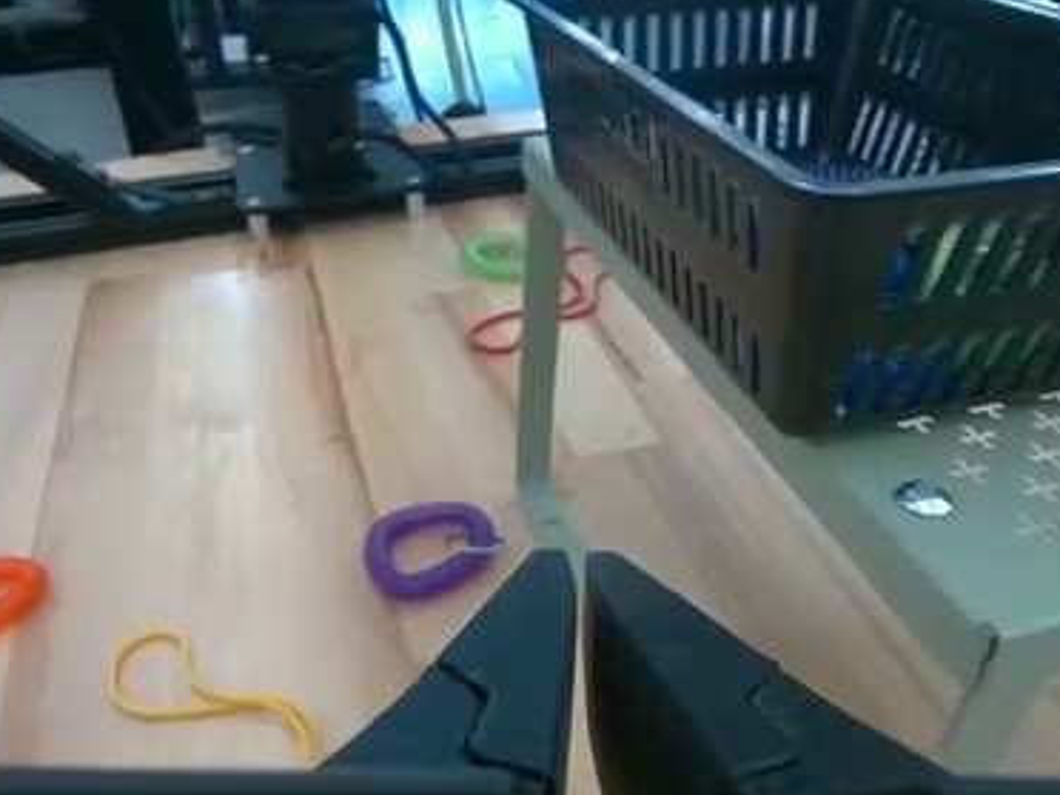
With the purple coil at pixel (411, 588) as the reference, is the orange coil at pixel (12, 577) to its left or right in the image?
a: right
b: left
b
Is the width of the purple coil at pixel (411, 588) under 0.09 metres?
a: No
b: Yes
b
